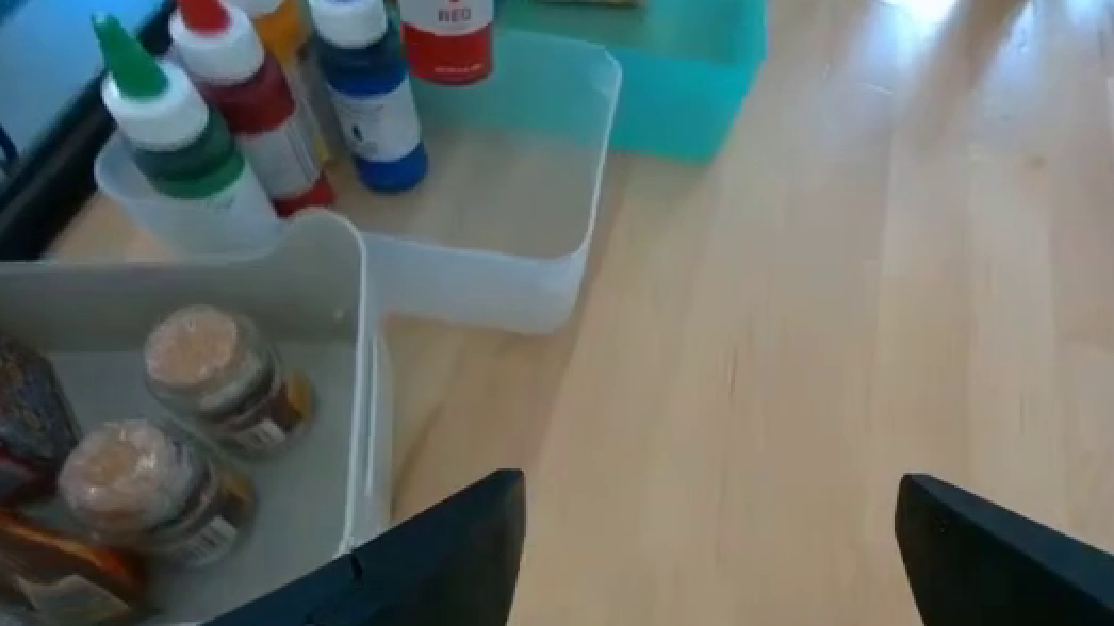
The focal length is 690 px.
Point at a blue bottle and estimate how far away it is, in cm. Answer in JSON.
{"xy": [363, 62], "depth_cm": 27.9}
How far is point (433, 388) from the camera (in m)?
0.300
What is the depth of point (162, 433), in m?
0.220
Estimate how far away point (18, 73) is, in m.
0.338
